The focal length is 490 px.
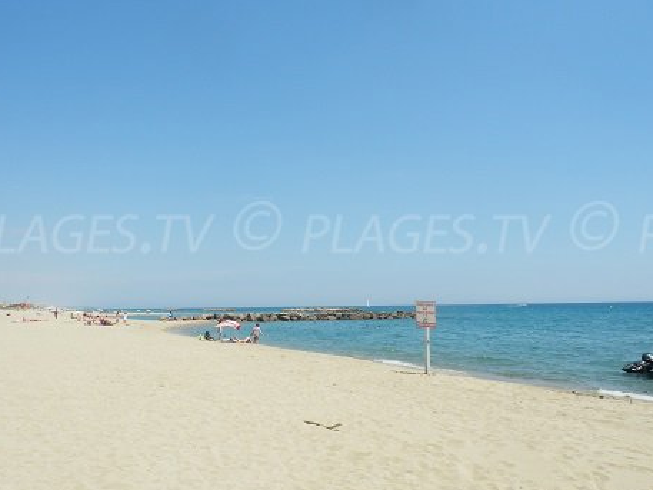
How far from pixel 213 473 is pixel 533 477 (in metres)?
4.50

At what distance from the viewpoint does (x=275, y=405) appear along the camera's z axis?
10.9 metres

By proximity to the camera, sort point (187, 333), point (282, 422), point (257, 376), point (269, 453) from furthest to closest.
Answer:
point (187, 333) → point (257, 376) → point (282, 422) → point (269, 453)

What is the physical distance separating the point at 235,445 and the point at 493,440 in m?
4.60

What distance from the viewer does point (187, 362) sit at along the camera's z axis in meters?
17.9

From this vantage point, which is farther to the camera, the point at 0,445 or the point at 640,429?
the point at 640,429

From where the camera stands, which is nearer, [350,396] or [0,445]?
[0,445]

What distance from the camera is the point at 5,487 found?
18.3 feet

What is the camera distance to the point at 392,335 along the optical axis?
160ft

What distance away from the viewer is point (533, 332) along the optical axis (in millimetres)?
51401

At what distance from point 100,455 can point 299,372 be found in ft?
34.8

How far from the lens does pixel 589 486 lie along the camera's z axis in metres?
6.80

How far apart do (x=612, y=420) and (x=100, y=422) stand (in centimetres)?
1089

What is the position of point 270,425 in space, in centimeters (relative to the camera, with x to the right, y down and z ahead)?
(-107, 344, 916)

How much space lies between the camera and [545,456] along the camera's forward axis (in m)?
8.03

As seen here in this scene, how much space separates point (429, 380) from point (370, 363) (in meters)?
6.11

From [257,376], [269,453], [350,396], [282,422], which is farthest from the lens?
[257,376]

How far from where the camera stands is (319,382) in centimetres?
1487

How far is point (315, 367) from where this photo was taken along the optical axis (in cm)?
1886

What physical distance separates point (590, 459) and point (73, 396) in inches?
405

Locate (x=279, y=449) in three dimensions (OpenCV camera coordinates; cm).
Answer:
(-77, 331, 776)

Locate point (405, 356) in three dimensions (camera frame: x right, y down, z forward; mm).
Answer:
(4383, 6337, 27665)
